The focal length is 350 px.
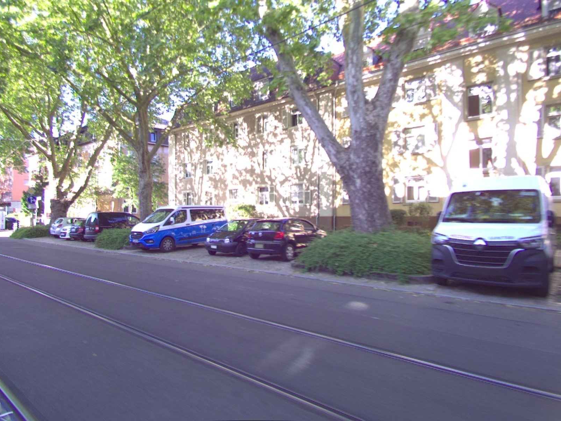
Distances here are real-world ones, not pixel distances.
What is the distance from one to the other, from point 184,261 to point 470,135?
1662cm

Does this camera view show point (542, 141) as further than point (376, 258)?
Yes

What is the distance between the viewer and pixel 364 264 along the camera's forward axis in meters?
8.92

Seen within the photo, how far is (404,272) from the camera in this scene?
8.30 m

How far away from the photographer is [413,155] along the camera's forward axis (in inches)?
851

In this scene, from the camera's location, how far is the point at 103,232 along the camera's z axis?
18099 millimetres

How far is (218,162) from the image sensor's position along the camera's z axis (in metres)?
31.7

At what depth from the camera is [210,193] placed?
106ft

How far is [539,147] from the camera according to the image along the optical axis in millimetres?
18116

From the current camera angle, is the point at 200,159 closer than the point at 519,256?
No

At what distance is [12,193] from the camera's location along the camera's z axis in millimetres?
71528

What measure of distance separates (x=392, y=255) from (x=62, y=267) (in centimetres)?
959

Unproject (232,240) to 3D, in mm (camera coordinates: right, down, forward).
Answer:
(-1786, 1101, 12963)

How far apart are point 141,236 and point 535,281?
43.2ft

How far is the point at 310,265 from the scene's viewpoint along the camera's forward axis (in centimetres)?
974

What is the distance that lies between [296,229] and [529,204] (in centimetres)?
648

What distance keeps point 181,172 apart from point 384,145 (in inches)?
1093

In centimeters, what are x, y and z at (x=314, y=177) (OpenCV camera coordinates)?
(244, -229, 2549)

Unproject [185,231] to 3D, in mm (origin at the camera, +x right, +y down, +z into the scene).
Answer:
(-4338, 931, 15652)

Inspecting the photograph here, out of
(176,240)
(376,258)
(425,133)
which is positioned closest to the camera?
(376,258)

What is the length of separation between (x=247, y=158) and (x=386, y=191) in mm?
20184

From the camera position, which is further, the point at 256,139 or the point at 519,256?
the point at 256,139

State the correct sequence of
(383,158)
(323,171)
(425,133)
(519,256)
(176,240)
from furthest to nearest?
(323,171), (425,133), (176,240), (383,158), (519,256)
